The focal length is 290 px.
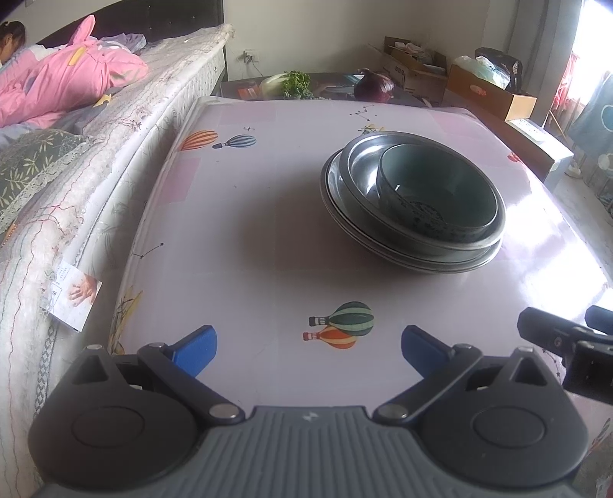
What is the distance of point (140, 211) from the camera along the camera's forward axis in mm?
452

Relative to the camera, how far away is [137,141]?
396 mm

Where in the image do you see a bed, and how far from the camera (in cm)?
[96, 146], 29.5 cm

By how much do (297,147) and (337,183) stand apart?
160mm

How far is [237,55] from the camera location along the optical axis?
144.0 cm

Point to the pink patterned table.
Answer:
(249,230)

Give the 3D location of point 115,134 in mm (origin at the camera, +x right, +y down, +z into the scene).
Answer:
(-293, -193, 328)

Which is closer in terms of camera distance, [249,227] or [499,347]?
[499,347]

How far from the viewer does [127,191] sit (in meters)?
0.40

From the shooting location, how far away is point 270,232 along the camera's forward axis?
276 millimetres

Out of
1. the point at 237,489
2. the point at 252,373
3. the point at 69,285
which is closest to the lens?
the point at 237,489

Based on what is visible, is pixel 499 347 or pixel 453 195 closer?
pixel 499 347

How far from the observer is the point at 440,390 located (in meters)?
0.07

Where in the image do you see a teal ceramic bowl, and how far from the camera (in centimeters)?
(441, 192), 26.7 centimeters

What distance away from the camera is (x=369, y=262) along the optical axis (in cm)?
25.7

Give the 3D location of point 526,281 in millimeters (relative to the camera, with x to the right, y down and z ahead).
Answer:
(241, 22, 250)

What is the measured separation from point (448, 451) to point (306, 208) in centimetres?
27.4

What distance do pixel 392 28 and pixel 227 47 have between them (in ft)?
3.60

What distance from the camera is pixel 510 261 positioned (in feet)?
0.87

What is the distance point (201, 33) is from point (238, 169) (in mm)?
1409
